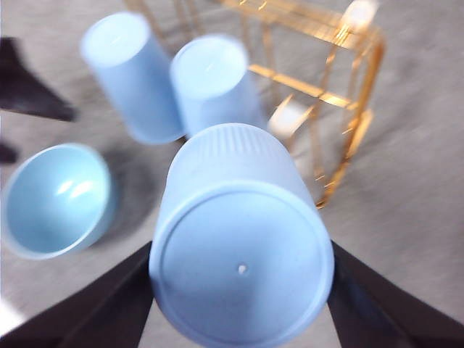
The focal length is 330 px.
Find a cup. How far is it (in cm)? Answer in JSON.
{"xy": [242, 255], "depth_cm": 9.6}
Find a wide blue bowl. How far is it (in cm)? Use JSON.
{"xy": [60, 199], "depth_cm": 37.8}
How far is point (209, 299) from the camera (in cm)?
9.8
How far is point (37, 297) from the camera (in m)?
0.356
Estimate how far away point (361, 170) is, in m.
0.338
